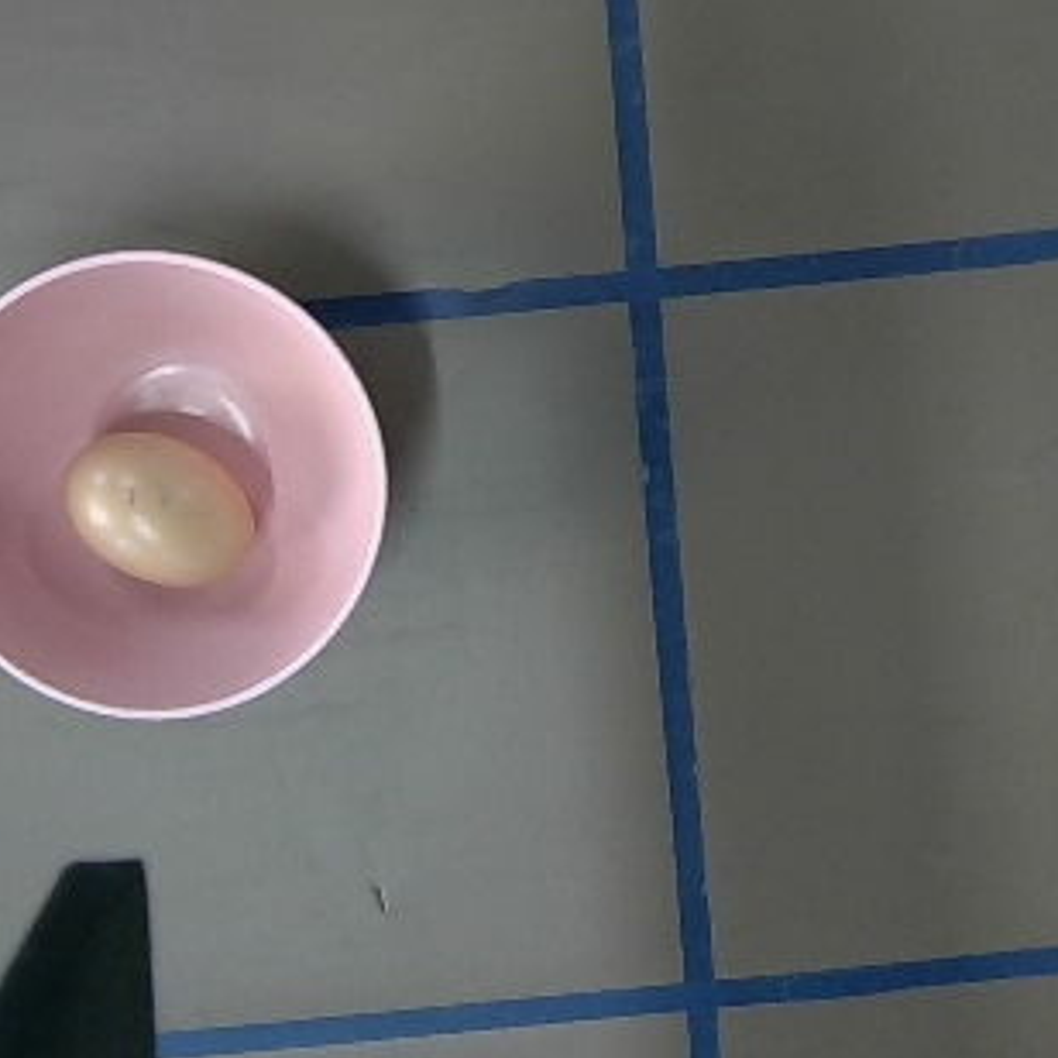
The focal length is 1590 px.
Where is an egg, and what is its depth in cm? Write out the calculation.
Position in the image: (152, 499)
Opposite edges: (72, 465), (247, 553)
Apparent size = sqrt((247 - 72)^2 + (553 - 465)^2) = 196 px
Real size: about 5.8 cm
Depth = focal length * real size / apparent size = 1590 * 5.8 / 196 = 47.1 cm
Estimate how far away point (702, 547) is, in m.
0.509
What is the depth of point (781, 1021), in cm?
53.0
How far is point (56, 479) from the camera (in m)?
0.492
